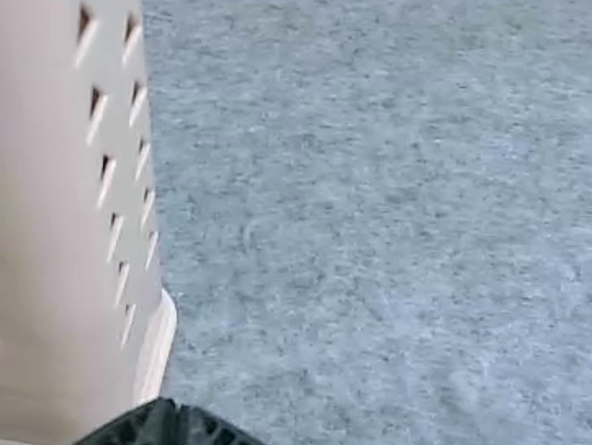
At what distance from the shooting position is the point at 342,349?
0.24 m

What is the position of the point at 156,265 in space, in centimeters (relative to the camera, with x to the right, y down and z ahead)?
(-4.1, 1.3, 21.2)

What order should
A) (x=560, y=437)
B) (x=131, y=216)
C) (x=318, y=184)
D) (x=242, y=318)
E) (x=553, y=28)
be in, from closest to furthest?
1. (x=131, y=216)
2. (x=560, y=437)
3. (x=242, y=318)
4. (x=318, y=184)
5. (x=553, y=28)

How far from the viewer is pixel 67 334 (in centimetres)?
15.9

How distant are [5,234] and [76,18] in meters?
0.04

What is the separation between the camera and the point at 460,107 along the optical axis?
337 millimetres

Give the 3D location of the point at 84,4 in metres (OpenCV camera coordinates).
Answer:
(-0.035, -0.036, 0.124)

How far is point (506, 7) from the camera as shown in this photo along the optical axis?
15.93 inches

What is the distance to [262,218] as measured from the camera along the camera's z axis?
0.28 metres

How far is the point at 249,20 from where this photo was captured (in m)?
0.38

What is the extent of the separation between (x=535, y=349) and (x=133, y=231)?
0.453ft

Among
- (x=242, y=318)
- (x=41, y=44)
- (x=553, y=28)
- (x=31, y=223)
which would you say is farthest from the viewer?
(x=553, y=28)

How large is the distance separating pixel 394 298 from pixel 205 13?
0.669ft

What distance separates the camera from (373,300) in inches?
9.96

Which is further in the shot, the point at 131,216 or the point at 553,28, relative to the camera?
the point at 553,28

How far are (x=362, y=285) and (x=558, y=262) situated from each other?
72 mm

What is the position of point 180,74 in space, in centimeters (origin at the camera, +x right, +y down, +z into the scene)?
(-5.4, -6.9, 34.5)

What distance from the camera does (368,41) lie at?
37.3cm

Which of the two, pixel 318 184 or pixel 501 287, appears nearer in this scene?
pixel 501 287

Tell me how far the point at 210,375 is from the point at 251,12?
0.23 m

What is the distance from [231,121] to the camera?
1.052 feet

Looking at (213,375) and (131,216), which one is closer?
(131,216)

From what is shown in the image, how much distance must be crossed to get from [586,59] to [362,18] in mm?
108
